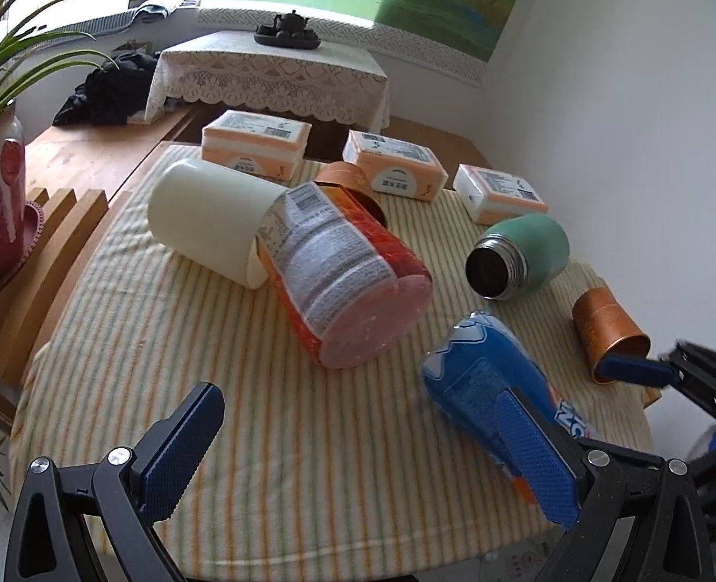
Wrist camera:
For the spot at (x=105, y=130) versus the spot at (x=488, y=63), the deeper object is the spot at (x=488, y=63).
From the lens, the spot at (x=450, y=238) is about 35.6cm away.
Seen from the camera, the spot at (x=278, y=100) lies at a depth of 85.5cm.
